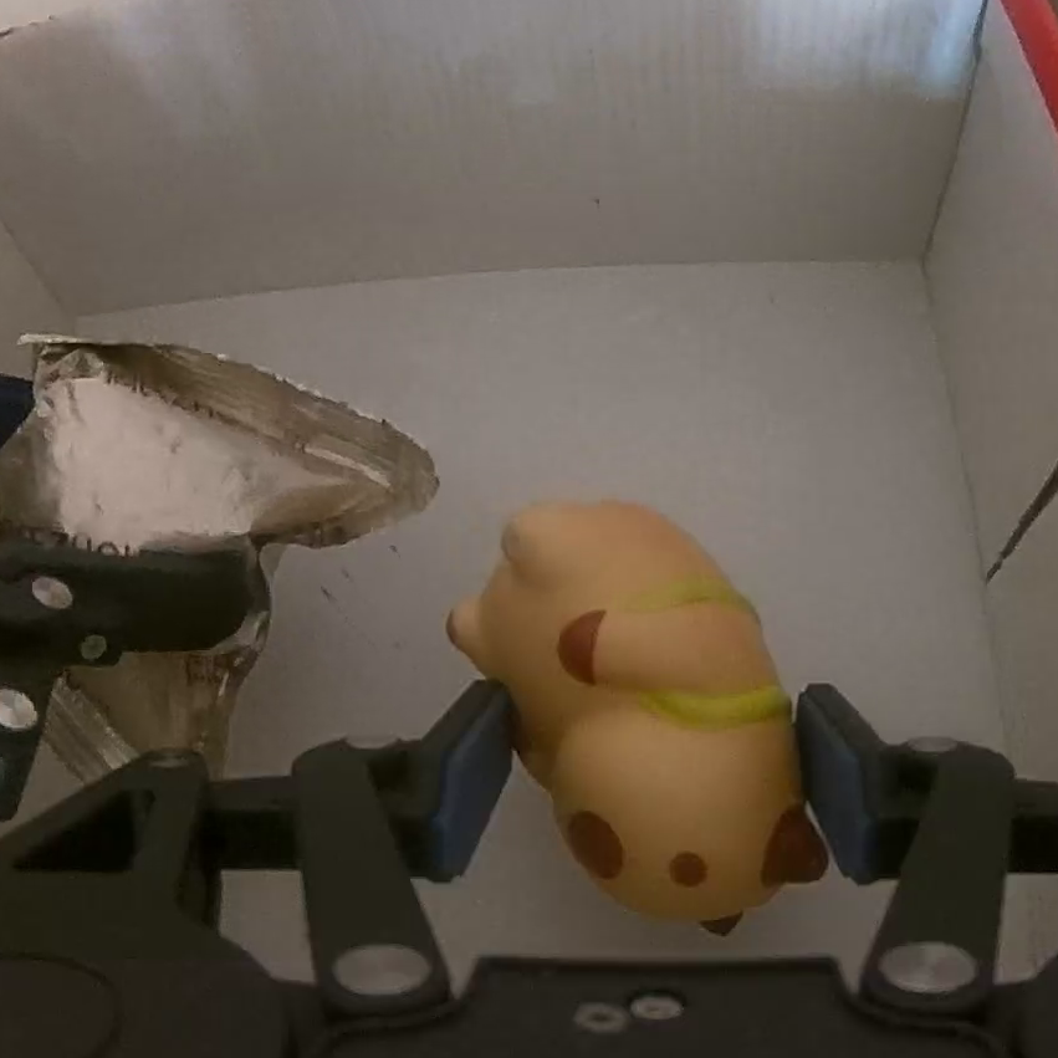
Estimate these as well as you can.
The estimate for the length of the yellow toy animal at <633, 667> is 6.9 cm.
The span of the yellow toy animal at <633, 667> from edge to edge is 4.1 cm.
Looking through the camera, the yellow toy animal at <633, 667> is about 12.7 cm away.
